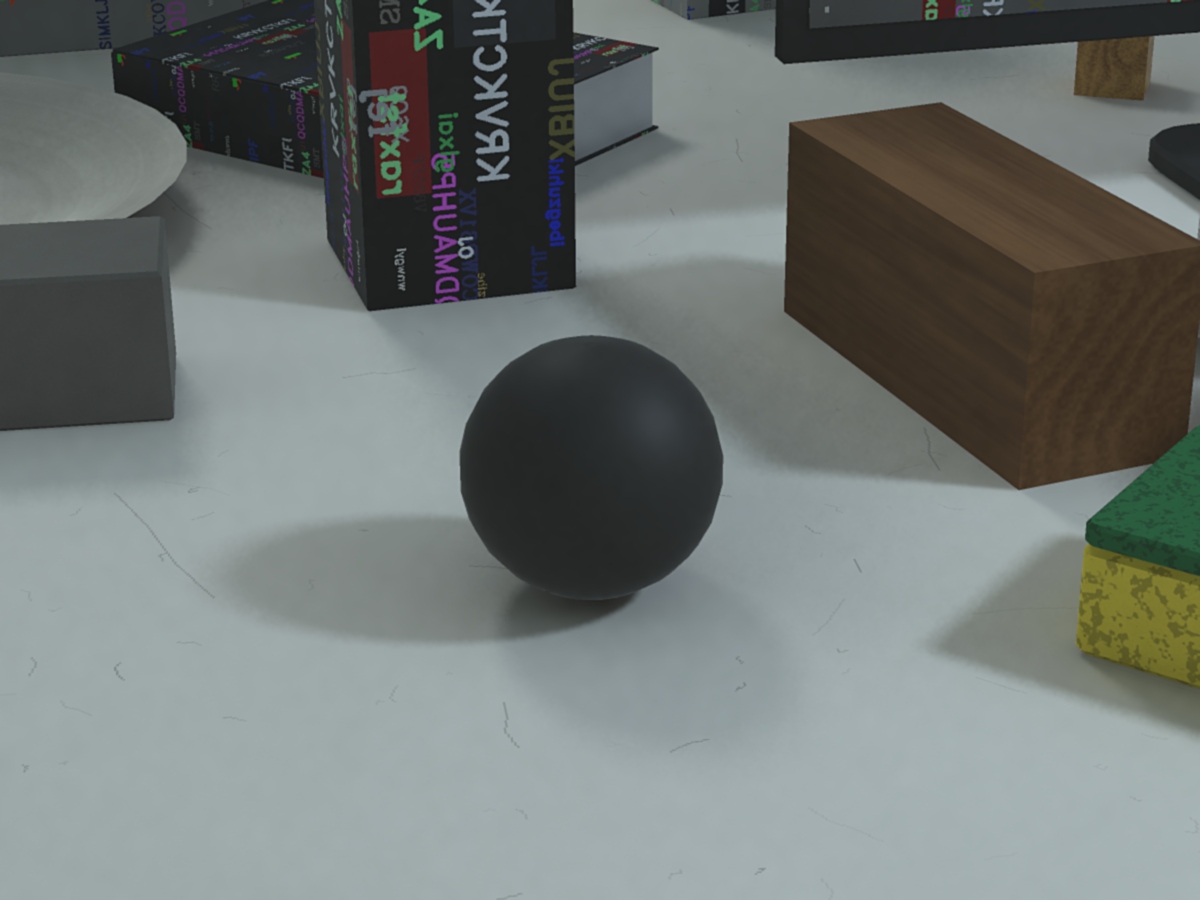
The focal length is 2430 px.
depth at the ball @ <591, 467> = 581 mm
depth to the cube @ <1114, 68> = 1010 mm
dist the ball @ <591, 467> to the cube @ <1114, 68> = 508 mm
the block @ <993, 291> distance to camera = 671 mm
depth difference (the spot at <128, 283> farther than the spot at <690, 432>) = 109 mm
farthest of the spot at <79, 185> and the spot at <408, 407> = the spot at <79, 185>
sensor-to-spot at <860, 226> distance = 739 mm
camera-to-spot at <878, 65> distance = 1062 mm
